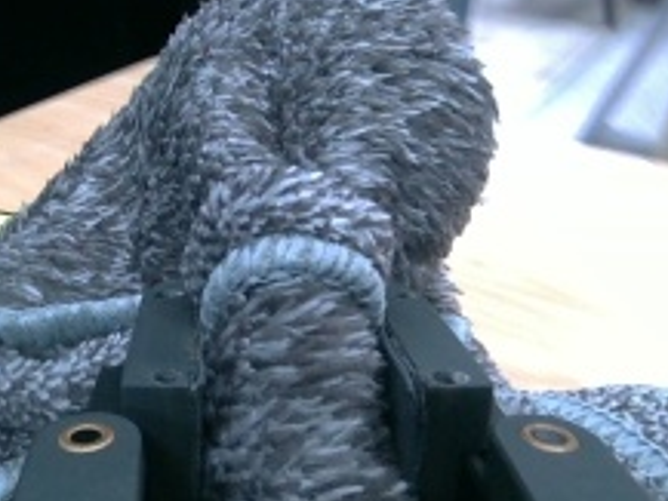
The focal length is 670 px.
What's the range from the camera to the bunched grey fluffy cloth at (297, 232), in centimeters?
9.0
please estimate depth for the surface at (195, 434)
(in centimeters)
7.6
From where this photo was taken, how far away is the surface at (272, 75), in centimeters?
12.3
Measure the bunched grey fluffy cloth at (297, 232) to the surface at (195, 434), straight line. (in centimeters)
3.0
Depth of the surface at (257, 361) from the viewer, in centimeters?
8.5
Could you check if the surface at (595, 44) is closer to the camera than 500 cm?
Yes.
